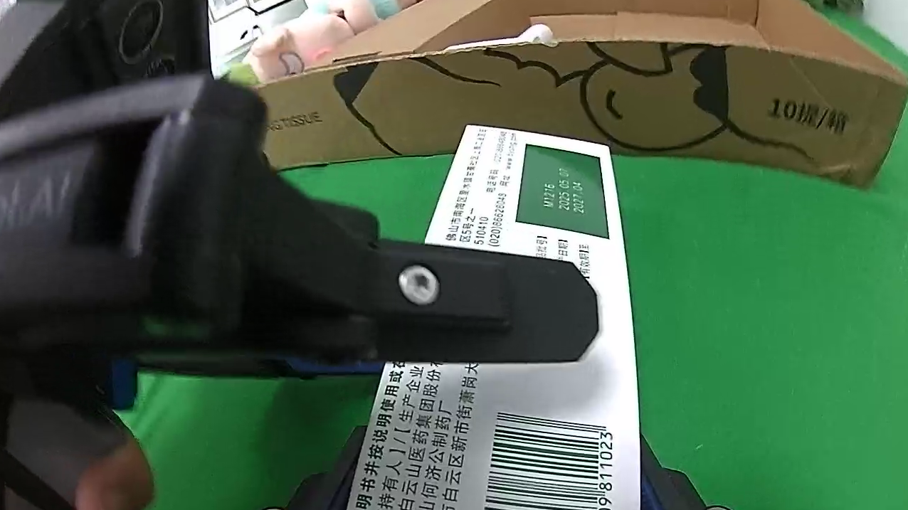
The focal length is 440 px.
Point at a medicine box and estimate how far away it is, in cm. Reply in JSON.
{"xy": [522, 393], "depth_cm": 9.7}
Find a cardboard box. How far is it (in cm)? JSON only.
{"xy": [636, 109], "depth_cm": 18.9}
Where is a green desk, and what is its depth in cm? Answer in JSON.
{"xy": [814, 336], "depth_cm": 14.0}
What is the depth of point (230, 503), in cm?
14.1
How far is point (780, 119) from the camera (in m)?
0.166
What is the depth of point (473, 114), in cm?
21.5
